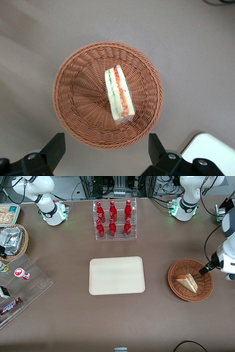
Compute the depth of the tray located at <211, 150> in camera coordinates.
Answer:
45.0 centimetres
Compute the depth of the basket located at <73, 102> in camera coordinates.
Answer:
42.5 centimetres
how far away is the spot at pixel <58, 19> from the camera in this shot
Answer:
40.0 centimetres
